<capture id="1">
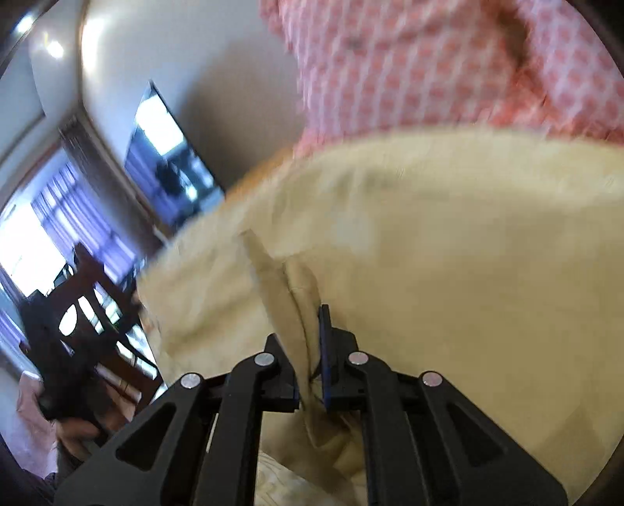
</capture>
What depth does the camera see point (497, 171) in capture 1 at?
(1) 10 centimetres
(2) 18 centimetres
(2) 18 centimetres
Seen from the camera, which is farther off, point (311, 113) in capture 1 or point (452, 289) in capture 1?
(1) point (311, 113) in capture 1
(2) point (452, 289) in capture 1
(1) point (311, 113) in capture 1
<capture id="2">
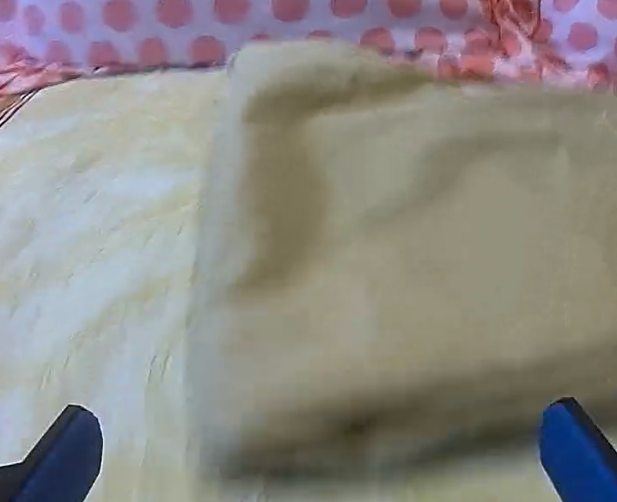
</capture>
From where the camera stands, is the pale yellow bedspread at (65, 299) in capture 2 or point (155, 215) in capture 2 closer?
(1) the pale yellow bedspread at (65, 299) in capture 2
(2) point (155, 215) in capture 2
(1) the pale yellow bedspread at (65, 299) in capture 2
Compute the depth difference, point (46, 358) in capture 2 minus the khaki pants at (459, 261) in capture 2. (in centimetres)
-3 centimetres.
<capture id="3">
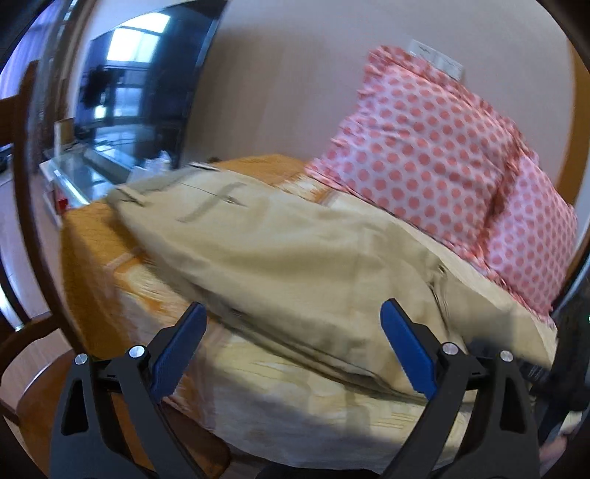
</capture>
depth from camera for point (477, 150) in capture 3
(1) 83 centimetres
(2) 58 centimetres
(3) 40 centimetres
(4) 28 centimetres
(3) 40 centimetres
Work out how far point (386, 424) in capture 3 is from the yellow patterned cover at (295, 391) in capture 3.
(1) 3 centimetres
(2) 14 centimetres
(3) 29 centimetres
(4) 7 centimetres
(4) 7 centimetres
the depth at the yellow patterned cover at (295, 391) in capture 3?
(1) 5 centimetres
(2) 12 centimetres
(2) 12 centimetres
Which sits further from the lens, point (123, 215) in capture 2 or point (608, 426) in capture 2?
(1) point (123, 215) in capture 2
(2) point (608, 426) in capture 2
(1) point (123, 215) in capture 2
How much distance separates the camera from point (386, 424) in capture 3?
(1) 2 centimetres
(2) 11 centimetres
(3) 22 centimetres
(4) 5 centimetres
(2) 11 centimetres
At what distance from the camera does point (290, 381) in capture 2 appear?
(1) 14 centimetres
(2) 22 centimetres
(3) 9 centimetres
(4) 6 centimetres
(1) 14 centimetres
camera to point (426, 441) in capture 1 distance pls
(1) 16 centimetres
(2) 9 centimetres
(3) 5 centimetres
(3) 5 centimetres
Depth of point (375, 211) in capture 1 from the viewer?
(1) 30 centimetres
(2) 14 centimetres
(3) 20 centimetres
(3) 20 centimetres
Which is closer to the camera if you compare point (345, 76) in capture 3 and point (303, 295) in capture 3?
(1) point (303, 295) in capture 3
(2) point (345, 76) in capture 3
(1) point (303, 295) in capture 3
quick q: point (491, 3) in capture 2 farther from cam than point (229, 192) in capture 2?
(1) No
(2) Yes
(2) Yes
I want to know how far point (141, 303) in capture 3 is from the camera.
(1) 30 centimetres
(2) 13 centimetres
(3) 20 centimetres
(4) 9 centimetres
(2) 13 centimetres
